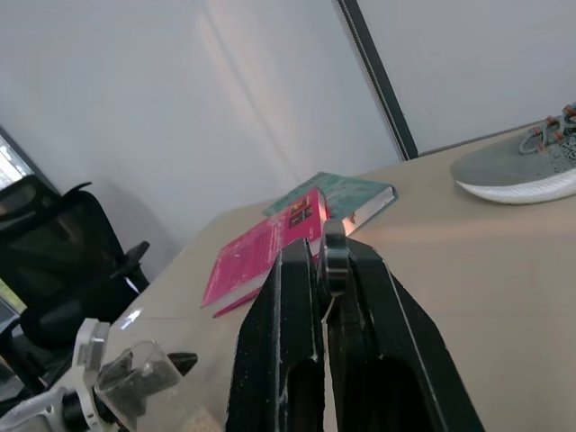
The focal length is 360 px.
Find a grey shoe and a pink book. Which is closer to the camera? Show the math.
Grey shoe: at (526, 168), depth ≈ 39.9 cm
Pink book: at (245, 261), depth ≈ 57.9 cm
Depths: 39.9 < 57.9
Closer: grey shoe
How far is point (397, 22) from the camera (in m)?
0.703
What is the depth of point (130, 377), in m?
0.329
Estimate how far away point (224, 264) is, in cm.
62.9
